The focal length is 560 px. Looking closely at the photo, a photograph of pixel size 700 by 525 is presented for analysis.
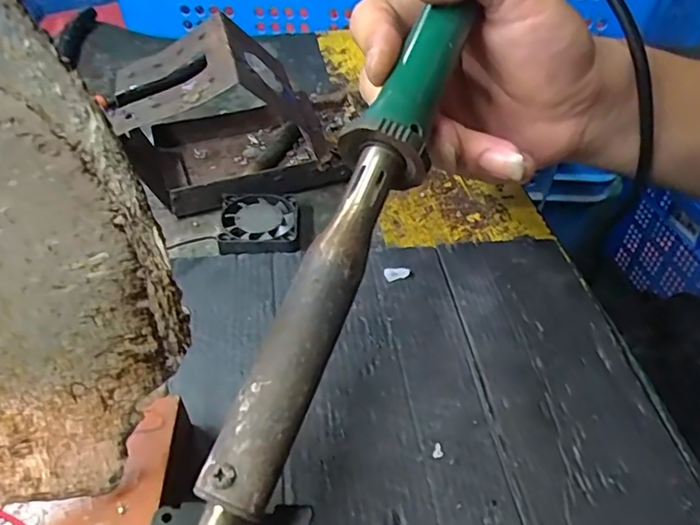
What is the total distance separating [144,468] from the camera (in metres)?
0.183

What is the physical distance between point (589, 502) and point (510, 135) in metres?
0.156

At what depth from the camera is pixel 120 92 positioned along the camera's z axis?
0.959 feet

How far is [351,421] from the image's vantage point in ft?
0.712

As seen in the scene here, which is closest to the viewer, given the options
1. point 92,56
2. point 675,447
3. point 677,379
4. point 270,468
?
point 270,468

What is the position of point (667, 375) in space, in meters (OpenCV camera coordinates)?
(0.204, 0.073, 0.357)

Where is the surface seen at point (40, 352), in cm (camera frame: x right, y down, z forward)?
(-8.7, 2.6, 15.7)

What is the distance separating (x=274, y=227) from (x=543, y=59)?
14.9 cm

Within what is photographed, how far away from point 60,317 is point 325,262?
3.01 inches

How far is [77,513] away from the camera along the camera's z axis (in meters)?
0.170

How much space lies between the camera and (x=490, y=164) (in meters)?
0.219

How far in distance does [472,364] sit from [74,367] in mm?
152

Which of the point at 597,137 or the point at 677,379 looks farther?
the point at 677,379

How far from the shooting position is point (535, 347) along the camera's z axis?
0.242m

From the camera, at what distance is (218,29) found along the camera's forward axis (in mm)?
285

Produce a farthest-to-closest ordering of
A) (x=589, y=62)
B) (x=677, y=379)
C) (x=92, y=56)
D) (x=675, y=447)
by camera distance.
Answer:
(x=92, y=56) > (x=677, y=379) > (x=589, y=62) > (x=675, y=447)

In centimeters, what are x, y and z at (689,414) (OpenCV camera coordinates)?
(20.1, 9.0, 32.8)

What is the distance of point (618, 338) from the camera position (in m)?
0.248

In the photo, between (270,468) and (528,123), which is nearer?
(270,468)

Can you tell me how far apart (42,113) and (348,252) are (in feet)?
0.305

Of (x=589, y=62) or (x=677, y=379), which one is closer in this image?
(x=589, y=62)

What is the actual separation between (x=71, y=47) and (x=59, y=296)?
1.123ft

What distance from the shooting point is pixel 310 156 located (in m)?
0.350
